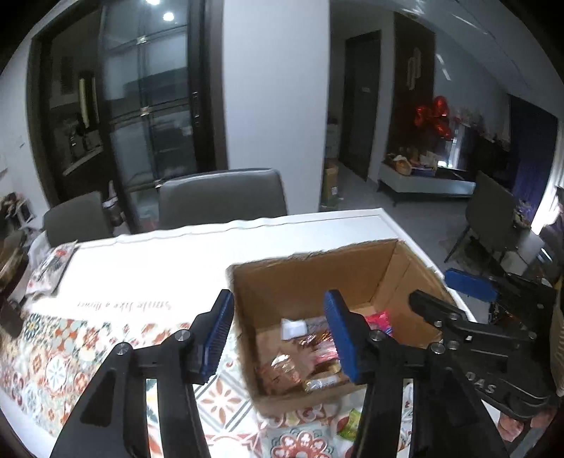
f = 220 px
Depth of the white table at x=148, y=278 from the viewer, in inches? 16.1 inches.
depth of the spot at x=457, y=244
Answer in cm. 129.5 centimeters.
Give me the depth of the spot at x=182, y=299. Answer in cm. 37.4 centimeters.
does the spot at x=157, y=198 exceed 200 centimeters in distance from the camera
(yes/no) No.
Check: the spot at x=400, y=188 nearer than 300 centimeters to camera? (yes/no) Yes.
